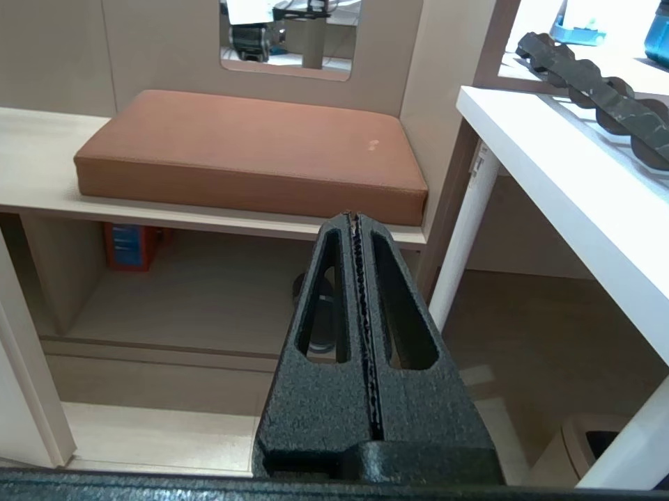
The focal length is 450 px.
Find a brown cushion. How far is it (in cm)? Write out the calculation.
Position in the image: (251, 149)
Edges: (89, 139), (420, 170)
Size in pixels = sqrt((420 - 89)^2 + (170 - 139)^2) = 332 px
Real size: about 66.3 cm
Distance = focal length * real size / size in pixels = 450 * 66.3 / 332 = 89.9 cm
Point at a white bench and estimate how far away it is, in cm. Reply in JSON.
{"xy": [593, 208], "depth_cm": 37.8}
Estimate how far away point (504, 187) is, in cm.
131.4
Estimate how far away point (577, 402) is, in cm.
109.1
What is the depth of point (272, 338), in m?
1.103
